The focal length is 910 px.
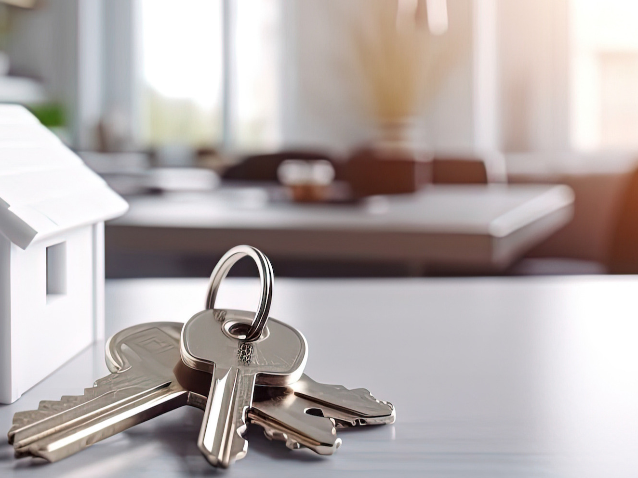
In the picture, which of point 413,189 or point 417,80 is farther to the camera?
point 417,80

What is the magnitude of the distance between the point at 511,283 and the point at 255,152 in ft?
16.7

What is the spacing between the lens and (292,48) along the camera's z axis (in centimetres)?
625

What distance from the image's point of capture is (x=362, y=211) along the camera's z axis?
6.72ft

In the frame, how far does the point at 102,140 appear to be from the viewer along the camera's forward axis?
6016 millimetres

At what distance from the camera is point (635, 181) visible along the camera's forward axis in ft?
10.3

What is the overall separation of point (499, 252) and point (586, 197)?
2320 millimetres

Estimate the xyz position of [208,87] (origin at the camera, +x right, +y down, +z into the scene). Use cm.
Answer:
(-79, -109, 652)

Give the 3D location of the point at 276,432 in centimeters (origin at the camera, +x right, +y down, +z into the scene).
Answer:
(-2, 8, 40)

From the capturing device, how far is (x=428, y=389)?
54 cm

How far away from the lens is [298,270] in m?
2.39

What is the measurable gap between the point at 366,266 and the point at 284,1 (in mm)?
4346

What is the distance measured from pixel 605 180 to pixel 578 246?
326 mm

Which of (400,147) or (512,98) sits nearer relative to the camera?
(400,147)

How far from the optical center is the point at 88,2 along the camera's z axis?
249 inches

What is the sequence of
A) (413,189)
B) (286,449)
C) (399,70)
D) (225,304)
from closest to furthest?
(286,449) → (225,304) → (413,189) → (399,70)

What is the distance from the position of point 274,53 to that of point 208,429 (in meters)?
6.14

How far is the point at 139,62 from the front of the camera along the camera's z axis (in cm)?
658

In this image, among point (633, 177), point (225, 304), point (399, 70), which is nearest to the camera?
point (225, 304)

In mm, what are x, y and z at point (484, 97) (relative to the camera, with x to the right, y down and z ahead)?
(1044, -908, 6032)

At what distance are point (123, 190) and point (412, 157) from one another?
0.81 m

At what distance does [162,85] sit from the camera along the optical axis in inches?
260

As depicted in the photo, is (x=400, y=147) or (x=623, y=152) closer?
(x=400, y=147)
